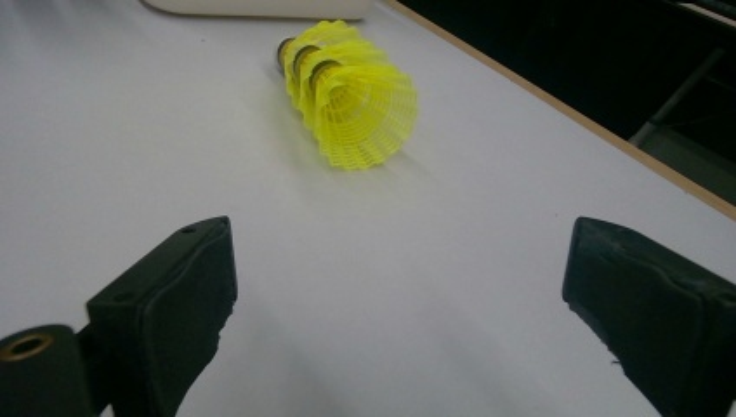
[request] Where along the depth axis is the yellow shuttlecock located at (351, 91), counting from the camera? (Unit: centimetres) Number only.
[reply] 24.1
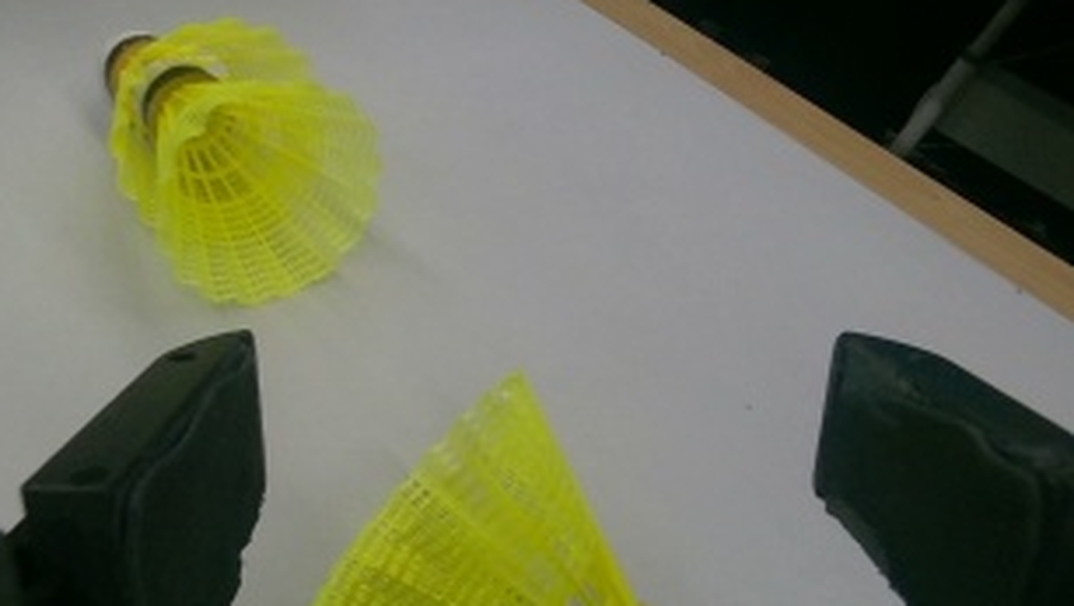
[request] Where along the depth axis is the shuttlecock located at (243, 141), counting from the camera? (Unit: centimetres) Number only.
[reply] 23.3
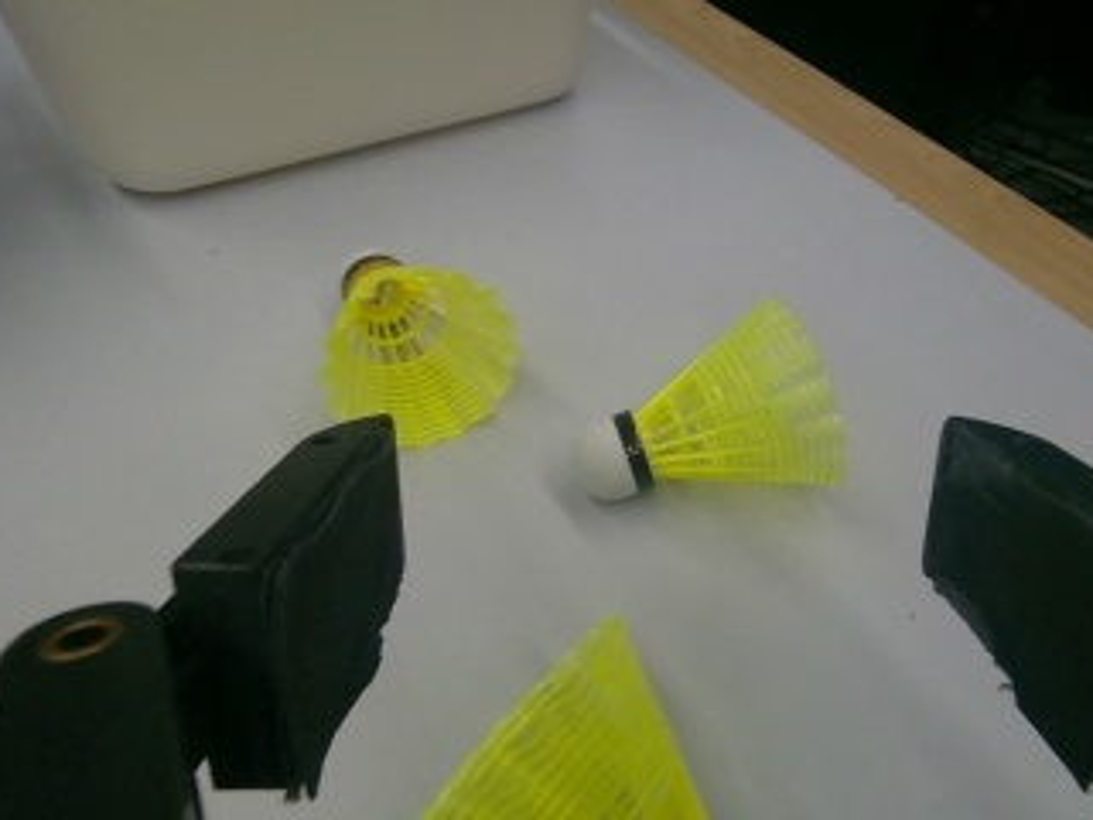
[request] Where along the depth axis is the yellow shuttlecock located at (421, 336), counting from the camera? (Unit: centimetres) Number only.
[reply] 25.9
